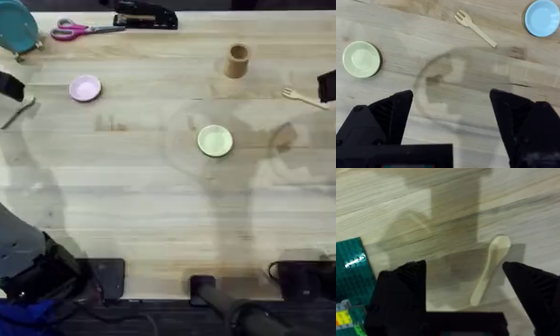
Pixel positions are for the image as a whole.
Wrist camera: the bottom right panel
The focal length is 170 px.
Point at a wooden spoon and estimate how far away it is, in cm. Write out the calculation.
Location: (489, 269)
Edges: (473, 305), (504, 235)
Apparent size = √((504 - 473)² + (305 - 235)²) = 77 px
Physical size ≈ 11.3 cm
Depth = focal length · physical size / apparent size = 170 · 11.3 / 77 = 24.9 cm
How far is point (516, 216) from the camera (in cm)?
21.2
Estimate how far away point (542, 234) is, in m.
0.22
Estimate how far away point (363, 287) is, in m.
0.25
